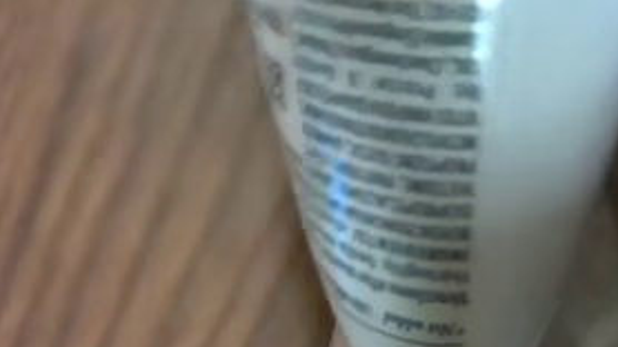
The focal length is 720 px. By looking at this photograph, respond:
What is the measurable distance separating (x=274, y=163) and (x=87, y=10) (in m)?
0.049

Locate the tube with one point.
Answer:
[401, 63]

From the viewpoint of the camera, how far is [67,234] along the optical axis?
6.77 inches

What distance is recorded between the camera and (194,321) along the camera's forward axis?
169 mm

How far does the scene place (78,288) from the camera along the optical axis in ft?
0.574

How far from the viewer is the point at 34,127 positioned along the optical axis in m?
0.167

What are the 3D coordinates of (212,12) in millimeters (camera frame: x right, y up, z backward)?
(-19, 32, -148)

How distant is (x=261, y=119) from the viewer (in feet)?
0.498

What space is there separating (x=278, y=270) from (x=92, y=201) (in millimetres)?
44

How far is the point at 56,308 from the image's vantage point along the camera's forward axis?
0.178 meters

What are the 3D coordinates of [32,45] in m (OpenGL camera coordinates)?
(-0.057, 0.027, -0.162)

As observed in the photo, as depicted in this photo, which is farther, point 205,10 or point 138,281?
point 138,281

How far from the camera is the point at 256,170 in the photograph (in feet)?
0.507

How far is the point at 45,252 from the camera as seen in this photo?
0.175m

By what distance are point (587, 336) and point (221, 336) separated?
0.080 meters
